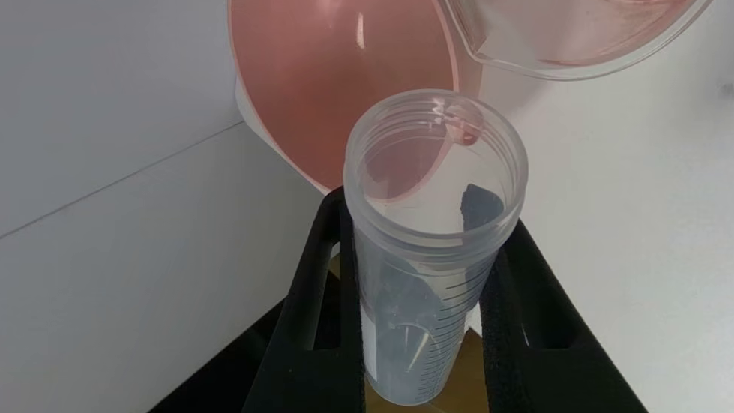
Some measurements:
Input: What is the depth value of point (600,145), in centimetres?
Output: Around 25.4 cm.
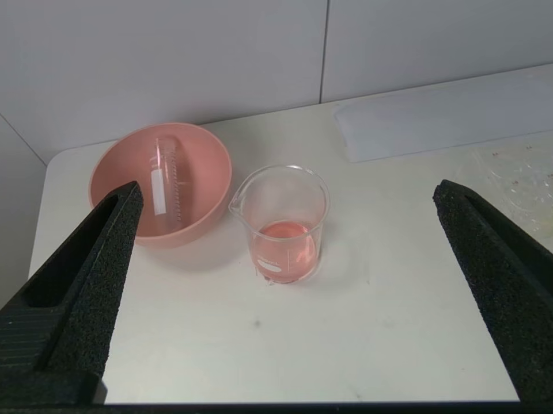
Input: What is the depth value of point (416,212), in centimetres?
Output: Around 43.2 cm.
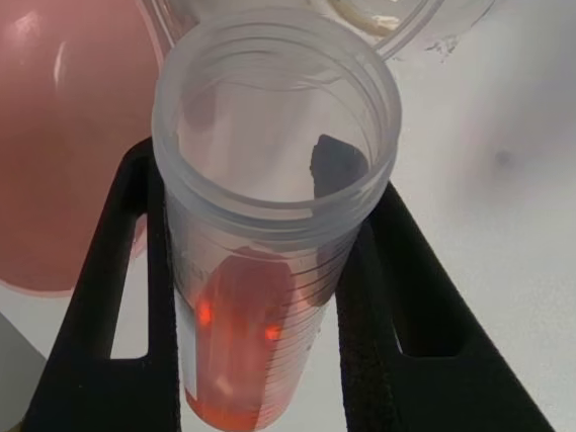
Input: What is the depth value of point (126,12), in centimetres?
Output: Around 27.2 cm.
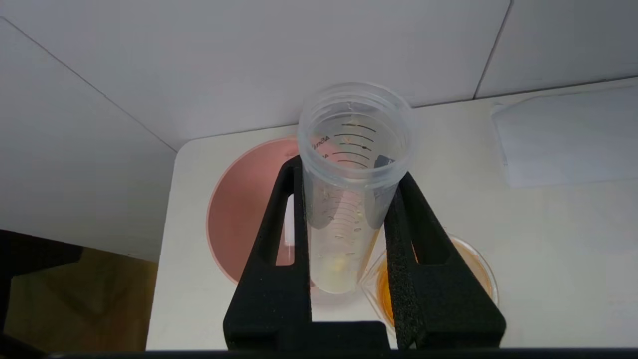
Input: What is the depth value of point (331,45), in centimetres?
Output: Around 29.9 cm.
